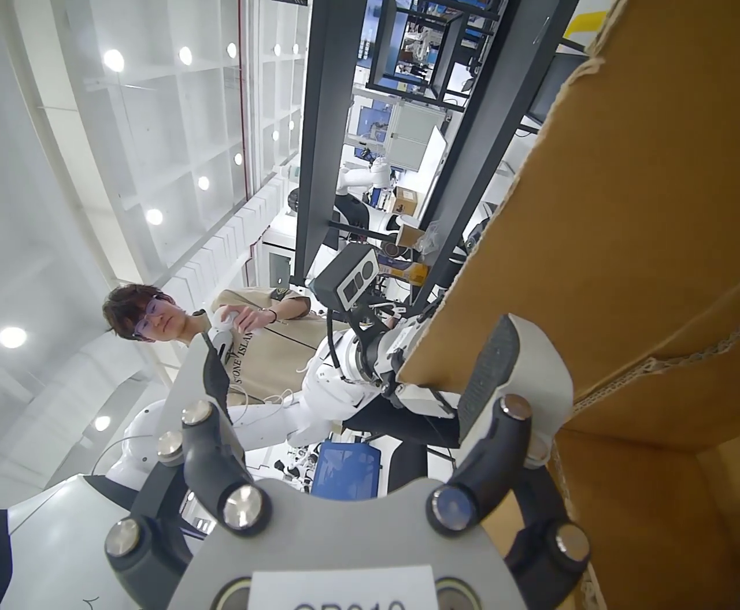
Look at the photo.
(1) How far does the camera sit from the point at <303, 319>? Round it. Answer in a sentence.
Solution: The point at <303, 319> appears at a camera distance of 87 cm.
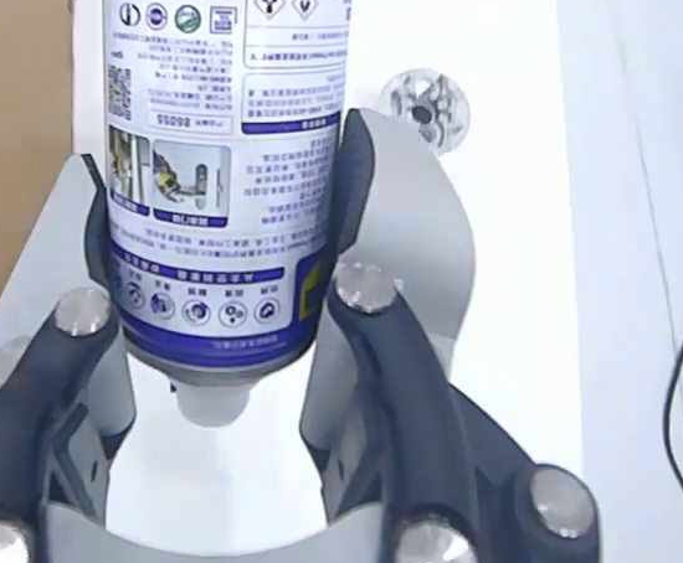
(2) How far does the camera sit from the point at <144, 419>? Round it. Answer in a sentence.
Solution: The point at <144, 419> appears at a camera distance of 40 cm.
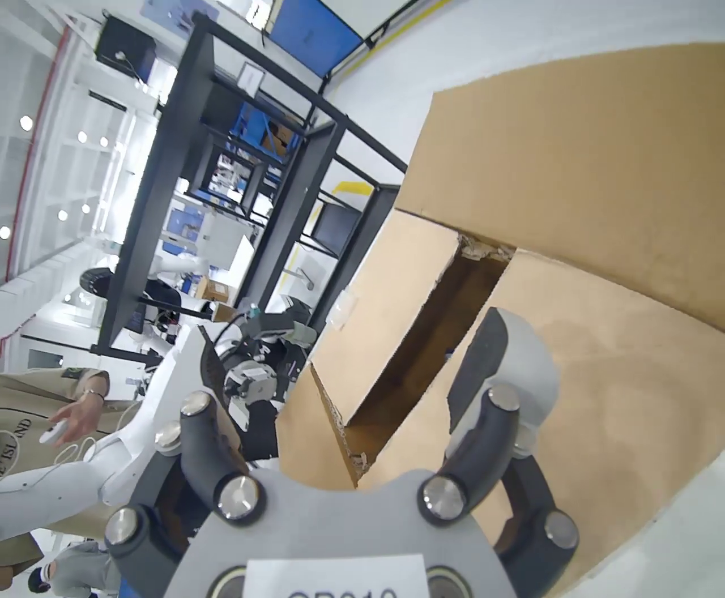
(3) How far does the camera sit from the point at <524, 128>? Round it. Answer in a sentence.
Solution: The point at <524, 128> appears at a camera distance of 18 cm.
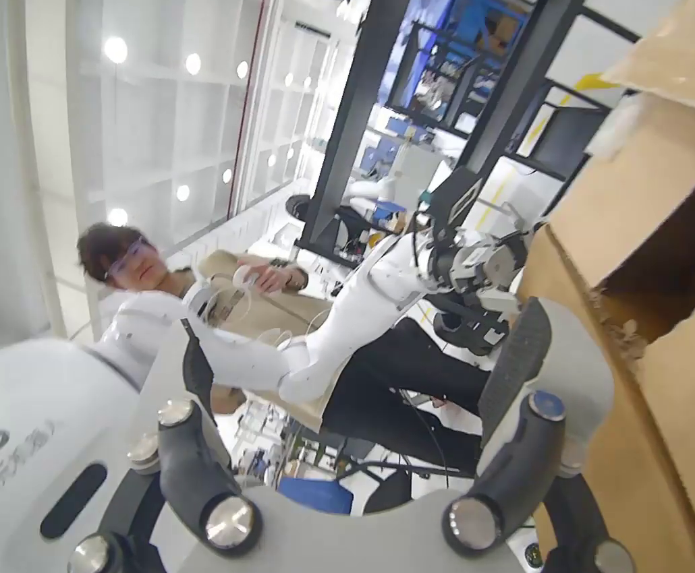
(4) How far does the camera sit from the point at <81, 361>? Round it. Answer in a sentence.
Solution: The point at <81, 361> appears at a camera distance of 36 cm.
